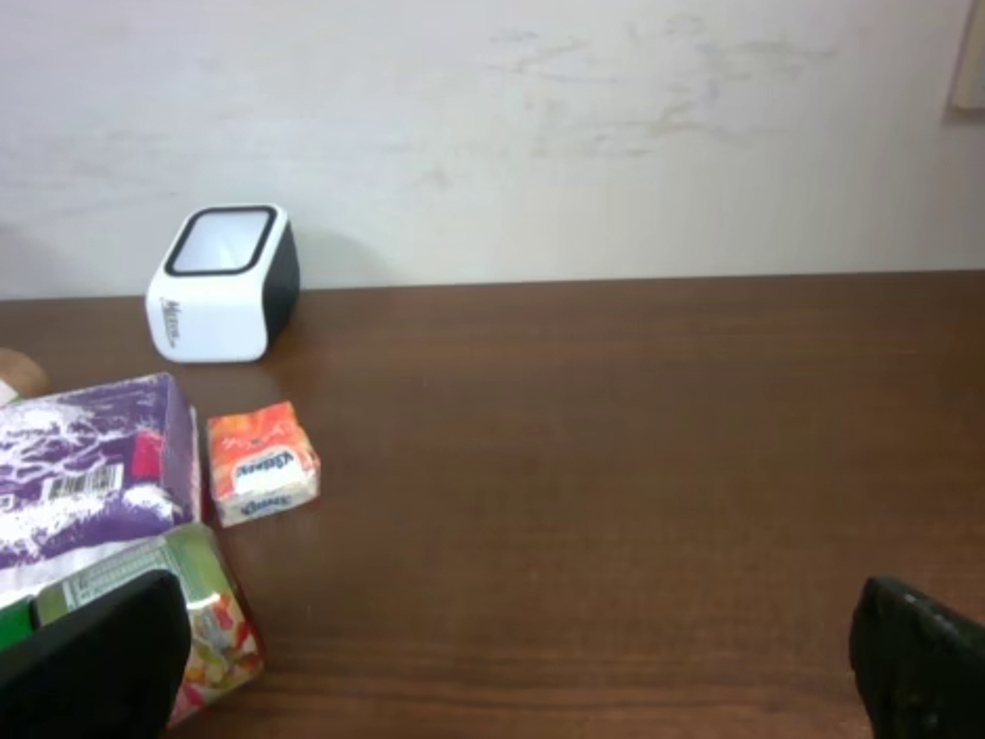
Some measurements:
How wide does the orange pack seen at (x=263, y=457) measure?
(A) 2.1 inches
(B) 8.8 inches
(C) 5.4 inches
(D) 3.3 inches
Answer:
(A) 2.1 inches
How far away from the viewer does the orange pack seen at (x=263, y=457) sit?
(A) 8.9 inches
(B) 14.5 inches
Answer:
(B) 14.5 inches
